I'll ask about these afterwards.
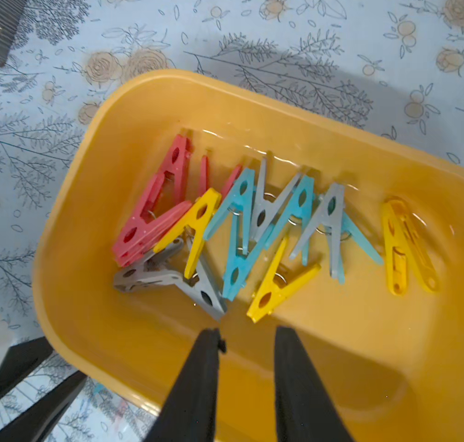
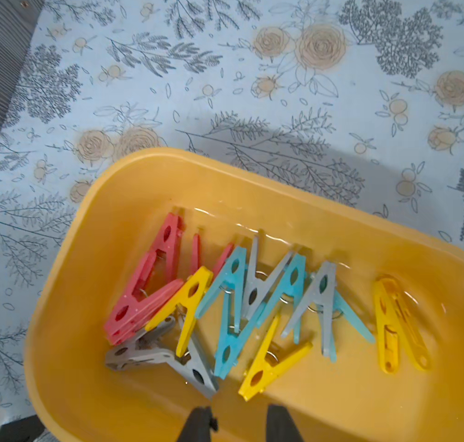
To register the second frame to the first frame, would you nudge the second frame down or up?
Up

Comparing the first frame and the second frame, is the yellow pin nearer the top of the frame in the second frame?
No

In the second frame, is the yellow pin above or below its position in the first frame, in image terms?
Below

